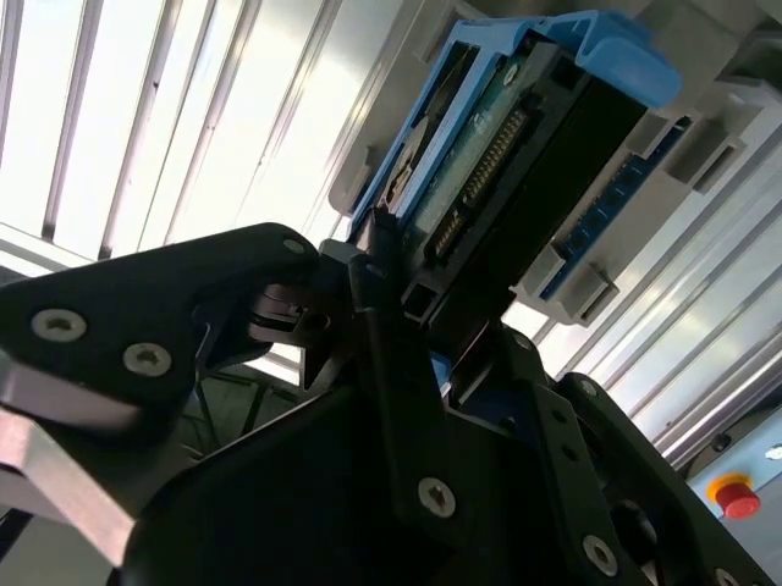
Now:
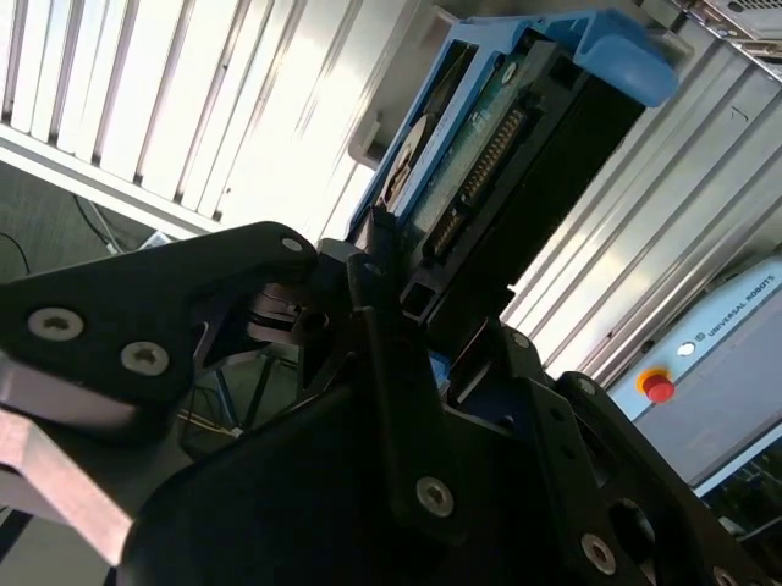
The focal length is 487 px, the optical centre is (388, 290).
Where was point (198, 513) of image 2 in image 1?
on the gripper
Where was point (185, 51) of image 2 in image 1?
[100, 56]
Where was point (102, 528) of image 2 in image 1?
on the gripper
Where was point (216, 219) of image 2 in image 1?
hidden
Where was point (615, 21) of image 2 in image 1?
on the gripper
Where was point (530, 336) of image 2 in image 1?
hidden
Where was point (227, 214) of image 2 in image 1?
hidden
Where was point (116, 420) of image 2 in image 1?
on the gripper
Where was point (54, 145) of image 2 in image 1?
out of view
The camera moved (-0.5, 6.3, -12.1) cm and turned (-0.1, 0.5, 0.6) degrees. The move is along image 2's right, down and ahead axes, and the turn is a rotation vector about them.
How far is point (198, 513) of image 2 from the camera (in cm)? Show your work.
Same point in image 1: it moves with the camera, so can't triangulate
Depth by eye ≈ 5.6 cm
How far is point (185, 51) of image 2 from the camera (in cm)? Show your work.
Same point in image 1: (100, 56)
Lens distortion: small
Corrected for the turn = (100, 56) rotated by (0.1, -0.5, -0.6) degrees = (92, 57)
Shift in x = 92 - 185 = -93 px
Pixels from centre = 92 - 388 = -296 px
Depth = (focal length · move right - pixels from centre · move ahead) / shift = (487 · (-0.5) - (-296) · (-12.1)) / (-93) = (-243.5 - 3581.6) / (-93) = -3825.1 / (-93) = 41.1 cm
